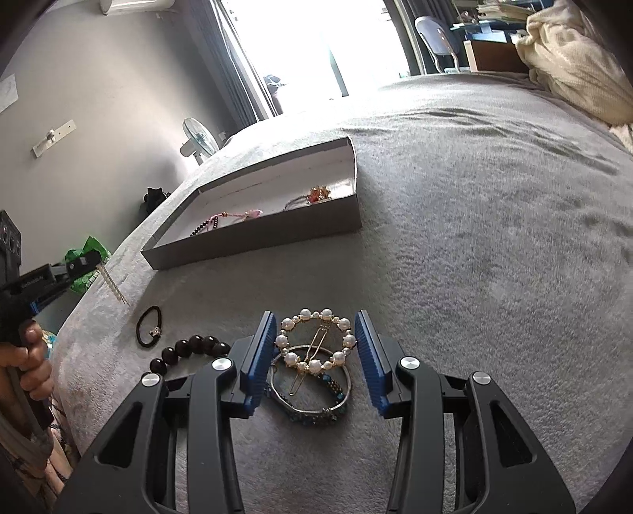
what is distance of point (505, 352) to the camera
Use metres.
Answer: 0.093 metres
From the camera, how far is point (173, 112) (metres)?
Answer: 1.547 metres
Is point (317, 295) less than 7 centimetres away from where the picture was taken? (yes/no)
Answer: no
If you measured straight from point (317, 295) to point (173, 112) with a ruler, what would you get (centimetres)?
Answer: 223.0 centimetres
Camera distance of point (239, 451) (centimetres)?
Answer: 9.4 centimetres
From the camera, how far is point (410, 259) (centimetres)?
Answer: 16.7 centimetres
